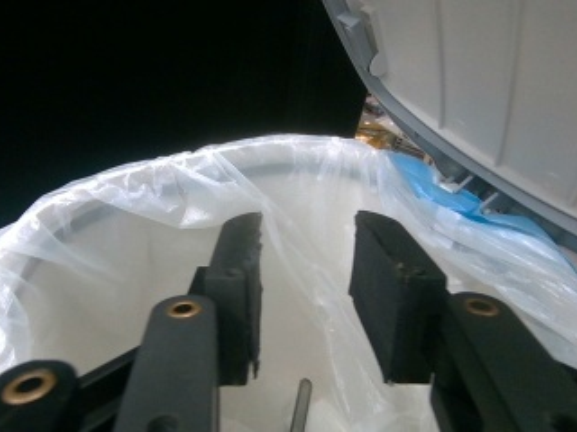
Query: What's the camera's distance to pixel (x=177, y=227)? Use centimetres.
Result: About 19.5cm.
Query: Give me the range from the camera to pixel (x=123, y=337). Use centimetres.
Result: About 22.0cm.
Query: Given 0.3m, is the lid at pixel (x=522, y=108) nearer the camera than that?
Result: Yes.
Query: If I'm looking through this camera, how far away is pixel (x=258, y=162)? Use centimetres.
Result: About 21.2cm.
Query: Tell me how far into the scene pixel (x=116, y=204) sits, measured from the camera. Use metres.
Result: About 0.173m.
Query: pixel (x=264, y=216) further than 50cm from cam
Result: No.
